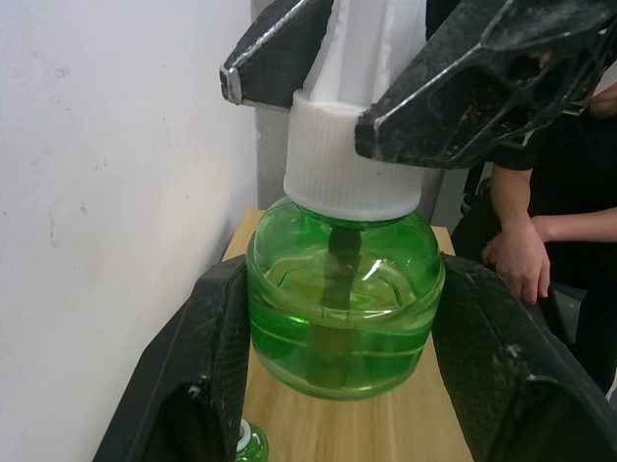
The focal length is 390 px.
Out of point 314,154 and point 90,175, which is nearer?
point 314,154

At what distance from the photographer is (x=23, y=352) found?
7.78 inches

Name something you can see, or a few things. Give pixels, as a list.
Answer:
- green liquid bottle (345, 302)

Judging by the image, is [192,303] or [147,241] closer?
[192,303]

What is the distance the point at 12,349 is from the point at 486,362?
8.74 inches

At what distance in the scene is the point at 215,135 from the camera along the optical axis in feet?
1.583

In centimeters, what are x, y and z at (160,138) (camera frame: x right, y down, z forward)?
(-13.0, -8.1, 33.5)

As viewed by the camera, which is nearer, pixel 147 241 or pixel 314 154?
pixel 314 154

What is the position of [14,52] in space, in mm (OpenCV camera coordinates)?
(-142, -86, 183)

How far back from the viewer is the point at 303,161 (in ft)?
0.215

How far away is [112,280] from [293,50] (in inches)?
10.07

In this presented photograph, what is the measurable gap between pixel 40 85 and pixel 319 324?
0.703ft

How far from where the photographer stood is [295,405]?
0.305 metres

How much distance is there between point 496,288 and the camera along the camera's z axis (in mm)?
70

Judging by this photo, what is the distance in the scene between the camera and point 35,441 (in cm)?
20.9

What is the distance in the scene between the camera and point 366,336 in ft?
0.237

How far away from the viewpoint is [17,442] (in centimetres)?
19.6
